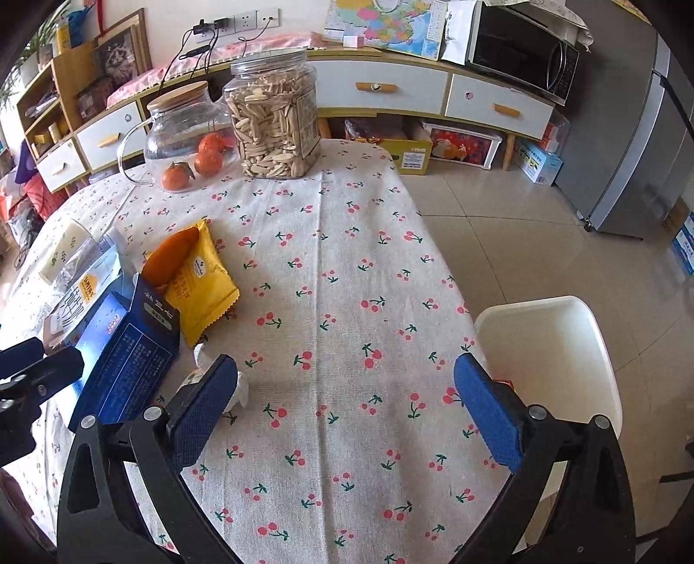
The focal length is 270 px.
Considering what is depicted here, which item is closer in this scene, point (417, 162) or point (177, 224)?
point (177, 224)

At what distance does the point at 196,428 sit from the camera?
2.71 inches

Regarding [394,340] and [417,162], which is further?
[417,162]

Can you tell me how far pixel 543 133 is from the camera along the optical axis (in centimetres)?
74.7

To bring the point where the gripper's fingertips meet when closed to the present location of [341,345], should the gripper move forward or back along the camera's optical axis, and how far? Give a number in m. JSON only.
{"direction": "forward", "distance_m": 0.056}

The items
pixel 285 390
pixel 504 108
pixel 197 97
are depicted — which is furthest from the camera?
pixel 504 108

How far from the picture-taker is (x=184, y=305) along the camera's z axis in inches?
7.59

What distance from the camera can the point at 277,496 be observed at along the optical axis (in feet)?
0.40

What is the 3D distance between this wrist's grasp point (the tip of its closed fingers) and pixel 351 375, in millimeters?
50

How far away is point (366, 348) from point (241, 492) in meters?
0.13

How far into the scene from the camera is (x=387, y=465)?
0.14m

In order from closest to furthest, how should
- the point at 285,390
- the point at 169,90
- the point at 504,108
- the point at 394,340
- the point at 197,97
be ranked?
the point at 285,390 → the point at 394,340 → the point at 197,97 → the point at 169,90 → the point at 504,108

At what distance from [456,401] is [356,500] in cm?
9.5

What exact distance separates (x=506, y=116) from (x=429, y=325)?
0.98 metres

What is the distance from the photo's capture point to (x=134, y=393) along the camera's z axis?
0.13m

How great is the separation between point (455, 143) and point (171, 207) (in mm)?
981

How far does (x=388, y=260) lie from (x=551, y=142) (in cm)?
119.3

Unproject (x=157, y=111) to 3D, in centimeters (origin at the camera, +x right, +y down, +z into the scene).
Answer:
(-22.8, -20.7, 21.0)

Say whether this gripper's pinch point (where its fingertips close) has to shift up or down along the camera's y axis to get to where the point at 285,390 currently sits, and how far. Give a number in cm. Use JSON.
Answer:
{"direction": "down", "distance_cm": 3.4}

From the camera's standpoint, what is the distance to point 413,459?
14.1 centimetres

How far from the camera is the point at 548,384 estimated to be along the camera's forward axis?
331mm

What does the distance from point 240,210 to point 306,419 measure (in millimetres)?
218

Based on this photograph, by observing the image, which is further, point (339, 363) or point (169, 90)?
point (169, 90)

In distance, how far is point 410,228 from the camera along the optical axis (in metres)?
0.26

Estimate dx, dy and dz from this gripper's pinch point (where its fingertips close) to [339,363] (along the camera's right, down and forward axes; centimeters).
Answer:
(-0.6, 1.8, 4.7)

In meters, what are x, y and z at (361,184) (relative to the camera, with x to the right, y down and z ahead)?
(0.016, -0.114, 0.294)

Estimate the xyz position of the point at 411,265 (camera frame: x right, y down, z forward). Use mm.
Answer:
(57, -16, 233)
